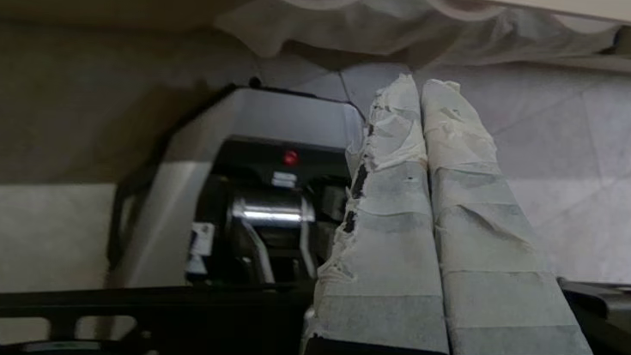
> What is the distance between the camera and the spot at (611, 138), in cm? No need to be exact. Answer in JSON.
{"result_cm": 160}
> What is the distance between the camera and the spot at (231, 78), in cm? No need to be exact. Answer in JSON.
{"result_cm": 123}
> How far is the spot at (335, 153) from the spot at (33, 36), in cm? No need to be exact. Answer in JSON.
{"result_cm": 62}
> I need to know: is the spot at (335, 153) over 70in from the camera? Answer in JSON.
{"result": false}
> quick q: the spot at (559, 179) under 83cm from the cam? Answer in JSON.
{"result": false}
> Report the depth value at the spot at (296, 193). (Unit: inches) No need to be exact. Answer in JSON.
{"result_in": 43}
